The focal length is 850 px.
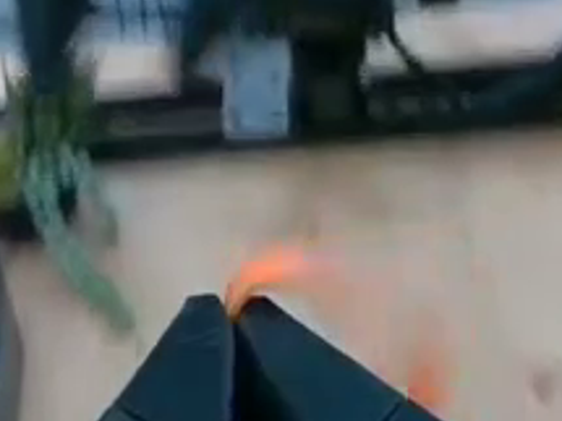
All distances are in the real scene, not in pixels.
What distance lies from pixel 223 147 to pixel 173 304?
6.14 inches

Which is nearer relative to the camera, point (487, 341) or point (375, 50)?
point (487, 341)

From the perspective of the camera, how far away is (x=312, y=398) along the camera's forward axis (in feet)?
0.254

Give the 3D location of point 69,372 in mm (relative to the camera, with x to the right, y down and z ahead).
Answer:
(-132, 101, 517)

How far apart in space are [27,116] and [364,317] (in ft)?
0.861

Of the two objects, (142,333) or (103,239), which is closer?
(142,333)

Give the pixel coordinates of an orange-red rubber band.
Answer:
[275,278]

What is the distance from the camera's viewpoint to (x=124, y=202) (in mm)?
629

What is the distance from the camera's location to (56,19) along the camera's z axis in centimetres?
20.4

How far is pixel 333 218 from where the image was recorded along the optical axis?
23.61 inches

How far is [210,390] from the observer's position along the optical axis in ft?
0.255

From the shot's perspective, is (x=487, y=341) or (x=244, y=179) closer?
(x=487, y=341)

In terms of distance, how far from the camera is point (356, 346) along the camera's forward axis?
518 mm

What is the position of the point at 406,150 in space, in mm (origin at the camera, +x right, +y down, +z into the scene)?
(89, -45, 645)

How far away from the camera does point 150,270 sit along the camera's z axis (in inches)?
22.60

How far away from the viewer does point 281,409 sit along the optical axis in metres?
0.079

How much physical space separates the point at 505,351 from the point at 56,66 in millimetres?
372

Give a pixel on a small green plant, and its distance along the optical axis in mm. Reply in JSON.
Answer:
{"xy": [50, 181], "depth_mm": 561}

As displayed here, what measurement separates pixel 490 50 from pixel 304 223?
0.785ft
